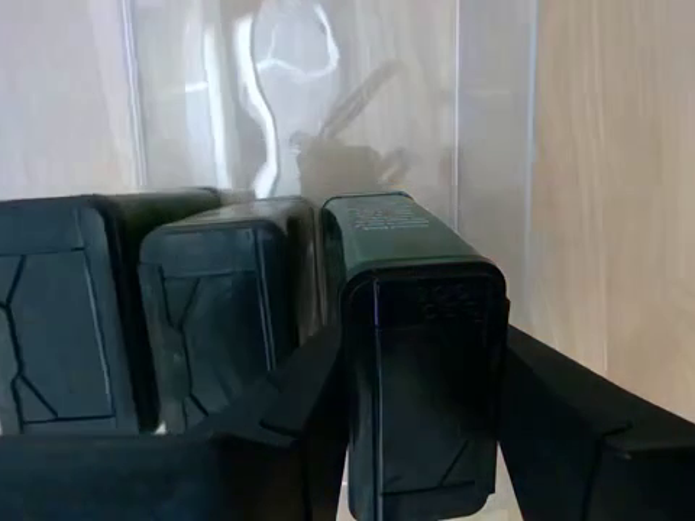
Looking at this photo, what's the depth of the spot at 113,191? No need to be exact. Its depth is about 18 centimetres.
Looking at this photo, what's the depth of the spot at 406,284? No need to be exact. Its depth is about 8 centimetres.
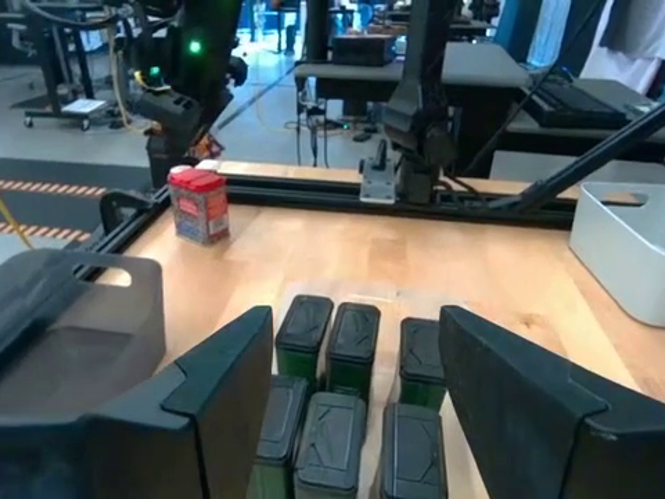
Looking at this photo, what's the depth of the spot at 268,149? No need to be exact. Its depth is about 318 centimetres.
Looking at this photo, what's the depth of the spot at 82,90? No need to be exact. Its depth is about 434 centimetres.
